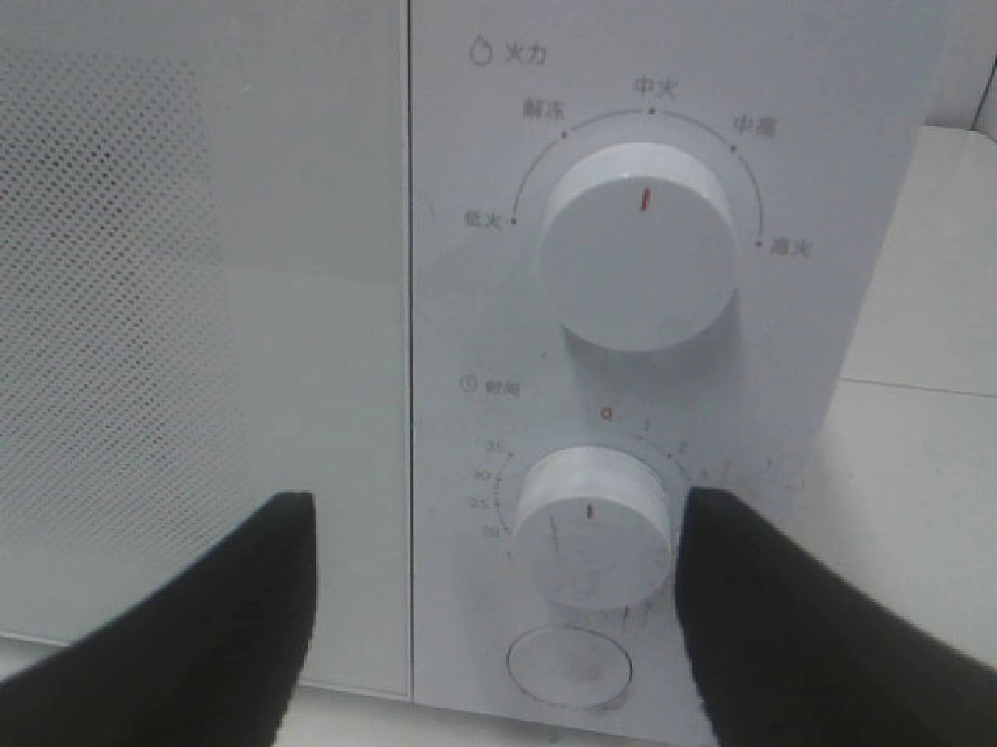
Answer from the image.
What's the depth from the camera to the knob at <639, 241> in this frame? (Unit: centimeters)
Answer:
14.3cm.
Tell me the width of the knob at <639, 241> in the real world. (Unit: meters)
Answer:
0.035m.
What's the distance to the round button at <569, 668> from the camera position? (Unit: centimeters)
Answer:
23.0cm.
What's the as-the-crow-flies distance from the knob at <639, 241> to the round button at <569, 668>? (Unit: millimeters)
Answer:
144mm.
